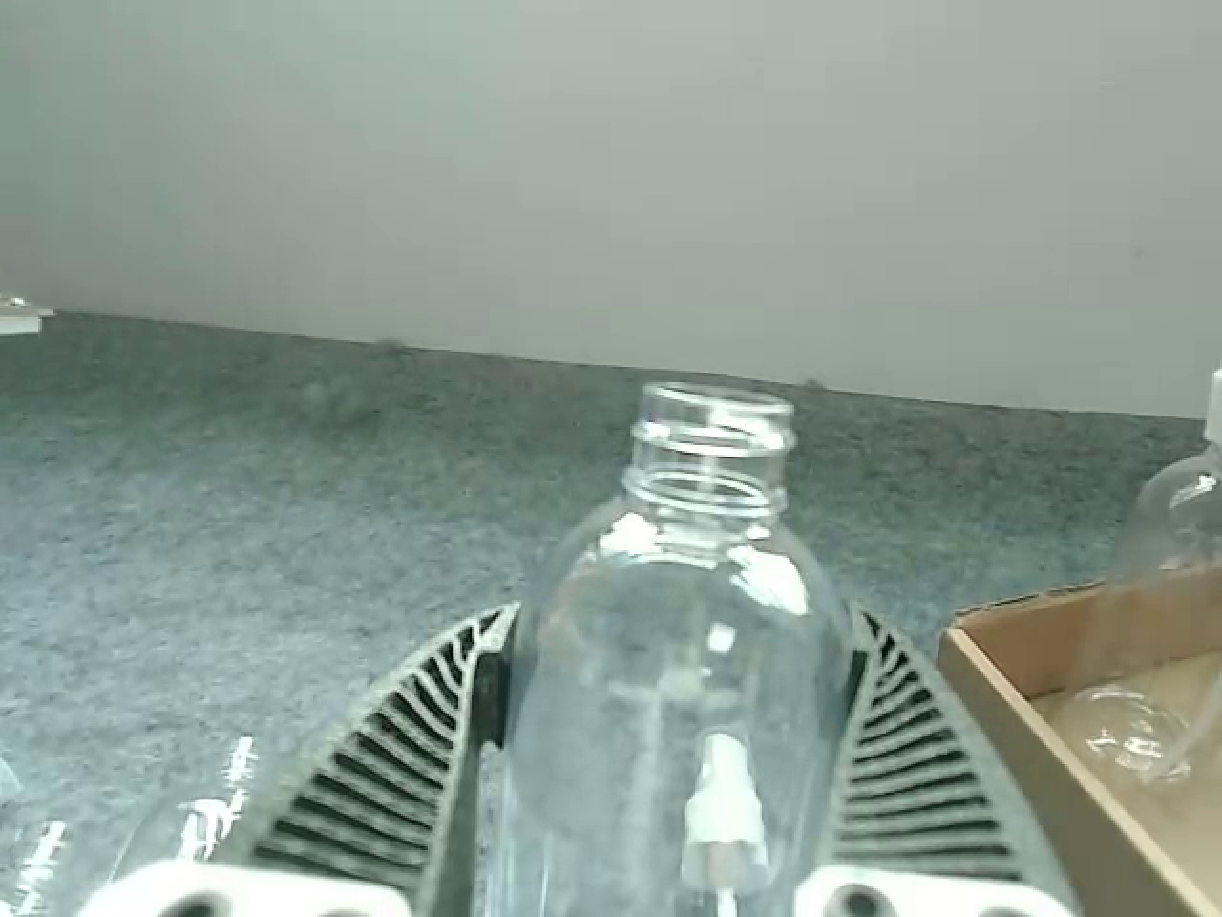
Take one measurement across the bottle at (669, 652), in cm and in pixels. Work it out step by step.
True size ≈ 5.2 cm
Endpoints: (518, 646), (848, 661)
Apparent size = √((848 - 518)² + (661 - 646)²) = 330 px
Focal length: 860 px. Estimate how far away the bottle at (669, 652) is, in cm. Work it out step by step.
Distance = focal length · true size / apparent size = 860 · 5.2 / 330 = 13.6 cm
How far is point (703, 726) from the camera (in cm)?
12.4
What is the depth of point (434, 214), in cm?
47.4
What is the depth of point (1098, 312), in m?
0.419
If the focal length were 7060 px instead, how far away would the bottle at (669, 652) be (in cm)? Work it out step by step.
Distance = focal length · true size / apparent size = 7060 · 5.2 / 330 = 111.2 cm
